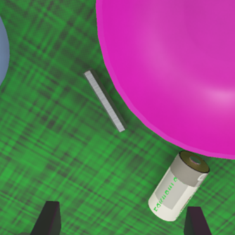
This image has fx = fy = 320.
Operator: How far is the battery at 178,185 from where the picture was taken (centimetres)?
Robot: ~22.7 cm
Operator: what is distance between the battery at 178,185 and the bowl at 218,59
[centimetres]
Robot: ~9.2 cm
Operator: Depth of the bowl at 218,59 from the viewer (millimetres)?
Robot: ~208 mm
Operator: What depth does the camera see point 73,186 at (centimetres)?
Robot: ~26.0 cm
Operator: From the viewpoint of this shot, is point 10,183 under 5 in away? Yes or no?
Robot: no
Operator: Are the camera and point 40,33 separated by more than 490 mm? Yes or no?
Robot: no
